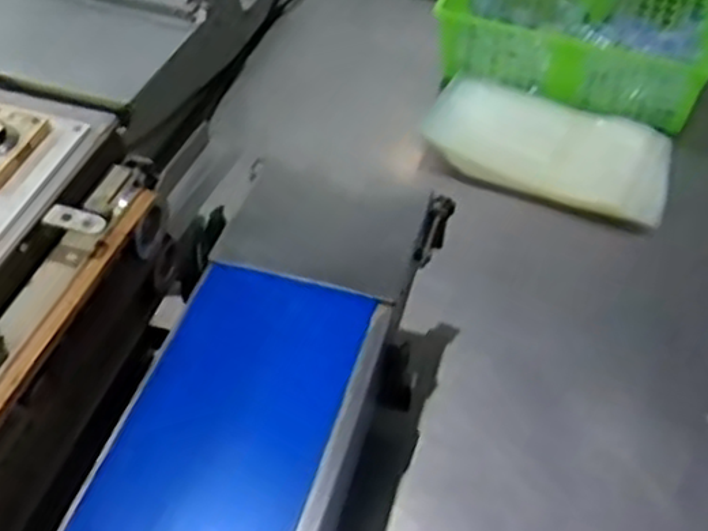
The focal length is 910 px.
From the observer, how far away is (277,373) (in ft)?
2.436

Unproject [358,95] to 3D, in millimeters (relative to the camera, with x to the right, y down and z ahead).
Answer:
(7, -235, 1259)

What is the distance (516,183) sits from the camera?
1026mm

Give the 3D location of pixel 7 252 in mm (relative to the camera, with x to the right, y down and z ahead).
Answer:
(-217, -8, 573)

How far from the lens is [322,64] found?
1261mm

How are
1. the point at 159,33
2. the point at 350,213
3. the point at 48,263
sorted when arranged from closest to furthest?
the point at 48,263 < the point at 350,213 < the point at 159,33

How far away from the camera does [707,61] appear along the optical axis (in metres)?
1.133

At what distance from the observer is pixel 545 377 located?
88.6 centimetres

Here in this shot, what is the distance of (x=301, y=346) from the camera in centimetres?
73.0

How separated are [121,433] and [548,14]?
2.658 feet

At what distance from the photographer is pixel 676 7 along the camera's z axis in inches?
45.90

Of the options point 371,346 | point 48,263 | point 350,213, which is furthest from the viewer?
point 350,213

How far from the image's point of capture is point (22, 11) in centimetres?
114.6

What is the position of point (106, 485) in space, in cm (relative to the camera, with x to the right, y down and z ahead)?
(-20.3, 18.1, 75.9)

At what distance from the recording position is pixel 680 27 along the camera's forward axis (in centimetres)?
116.1

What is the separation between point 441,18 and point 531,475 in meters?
0.609

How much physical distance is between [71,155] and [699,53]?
32.60 inches

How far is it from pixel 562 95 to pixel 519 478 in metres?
0.546

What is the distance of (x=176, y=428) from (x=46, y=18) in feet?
2.086

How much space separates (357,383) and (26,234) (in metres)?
0.269

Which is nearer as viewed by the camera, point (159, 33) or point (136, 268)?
point (136, 268)

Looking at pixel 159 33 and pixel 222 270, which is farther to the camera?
pixel 159 33
